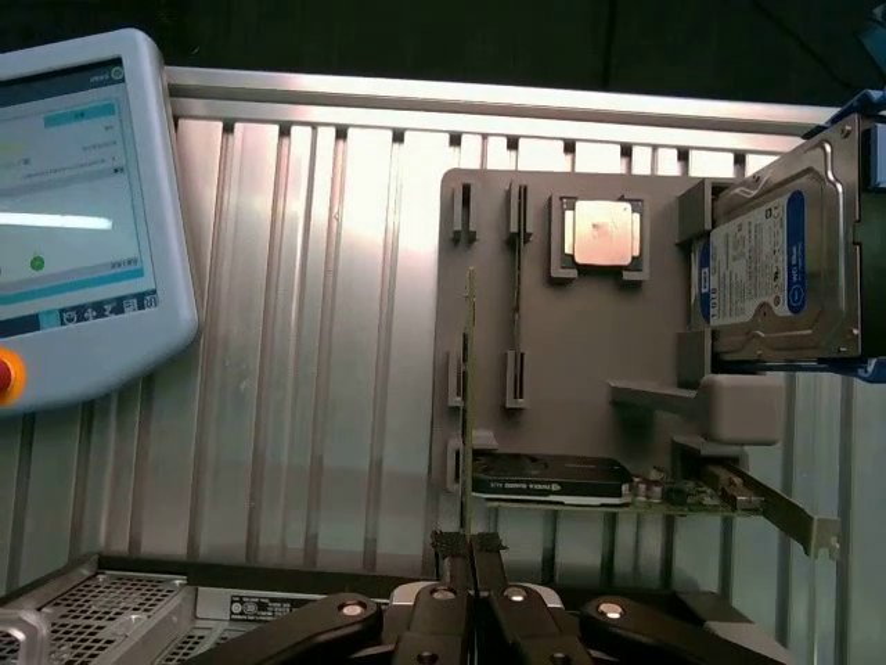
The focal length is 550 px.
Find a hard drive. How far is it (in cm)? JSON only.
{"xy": [780, 297], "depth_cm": 26.4}
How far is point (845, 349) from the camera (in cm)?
22.2
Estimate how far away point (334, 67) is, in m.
1.238
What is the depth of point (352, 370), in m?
0.368
